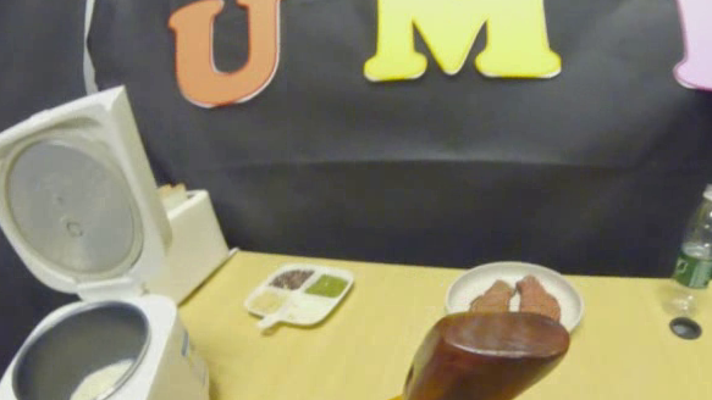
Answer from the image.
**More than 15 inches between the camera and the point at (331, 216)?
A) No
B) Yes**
B

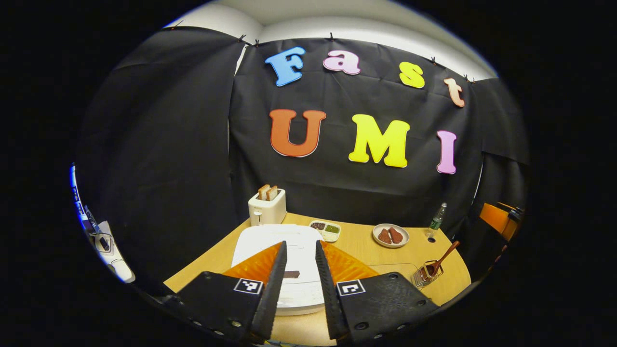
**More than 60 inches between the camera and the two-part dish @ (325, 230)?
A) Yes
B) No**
B

